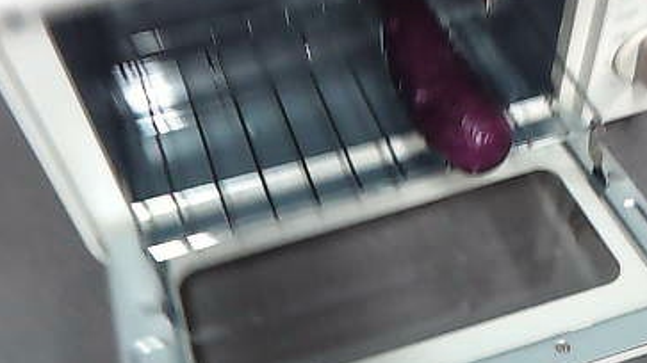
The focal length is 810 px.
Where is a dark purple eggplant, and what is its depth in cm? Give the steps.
Pixel: (455, 112)
Opposite edges: (405, 98), (462, 59)
Size in pixels = sqrt((462 - 405)^2 + (98 - 59)^2) = 69 px
Actual size: about 3.5 cm
Depth = focal length * actual size / size in pixels = 810 * 3.5 / 69 = 41.1 cm
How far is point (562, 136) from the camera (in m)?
0.480
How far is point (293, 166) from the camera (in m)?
0.483
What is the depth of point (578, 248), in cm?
48.1
